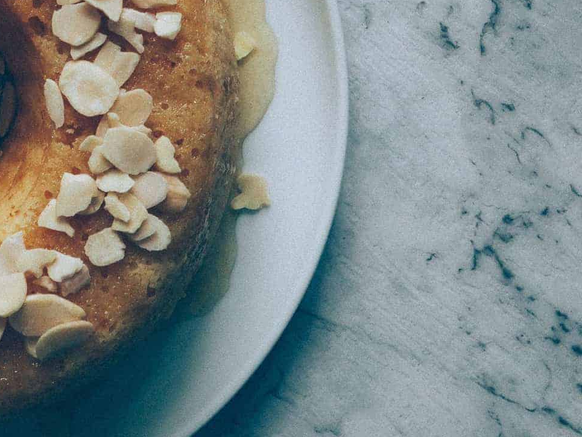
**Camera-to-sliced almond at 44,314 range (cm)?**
33.9cm.

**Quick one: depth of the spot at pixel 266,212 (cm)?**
39.4cm.

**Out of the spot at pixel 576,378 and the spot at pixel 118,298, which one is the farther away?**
The spot at pixel 576,378.

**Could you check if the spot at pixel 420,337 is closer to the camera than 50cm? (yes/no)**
Yes.

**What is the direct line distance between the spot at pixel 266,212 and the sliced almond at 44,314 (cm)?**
8.7cm.

